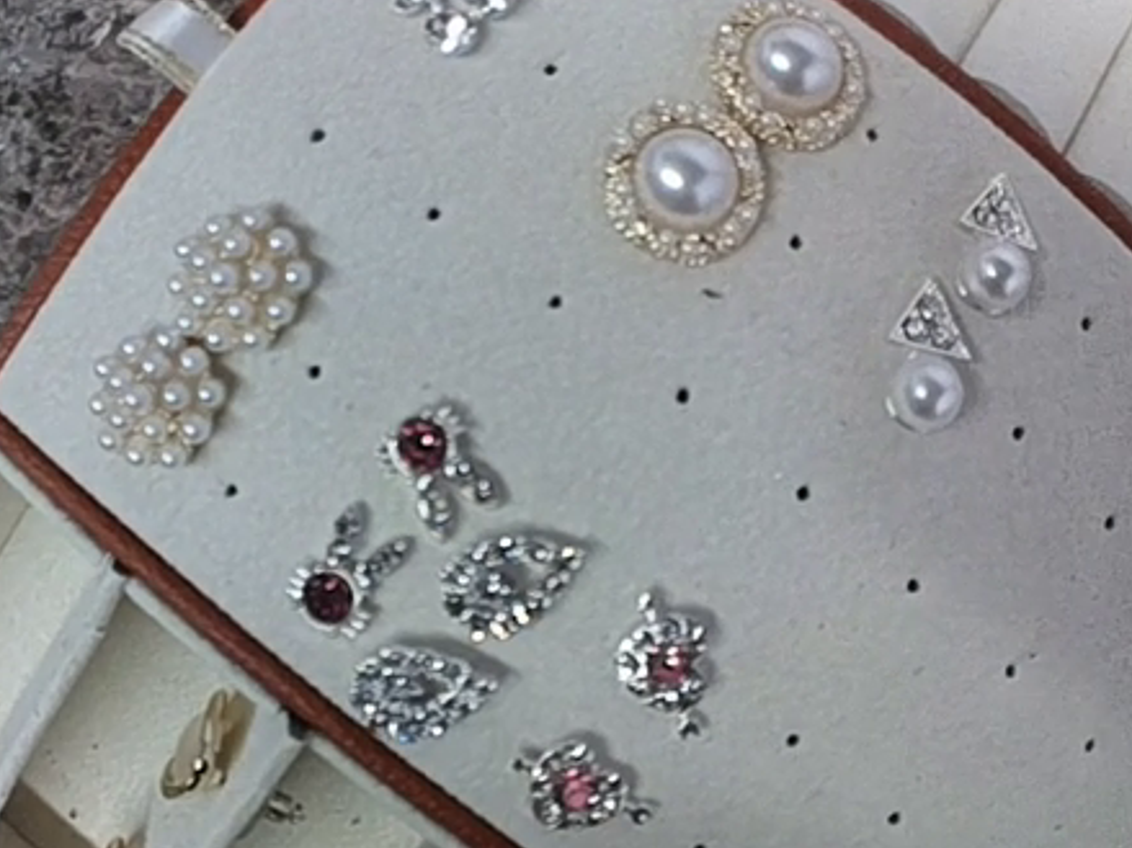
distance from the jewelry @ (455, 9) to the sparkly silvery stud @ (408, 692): 2.6 inches
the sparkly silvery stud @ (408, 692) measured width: 0.4 inches
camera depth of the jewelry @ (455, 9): 3.1 inches
